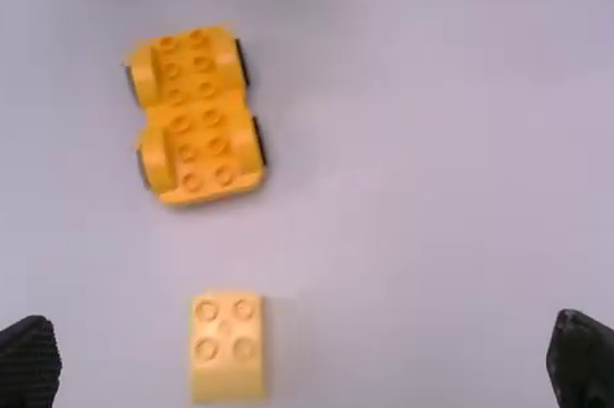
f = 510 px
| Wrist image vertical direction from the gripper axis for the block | Down. |
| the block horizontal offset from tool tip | 1.2 in to the left. |
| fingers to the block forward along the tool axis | 3.6 in. |
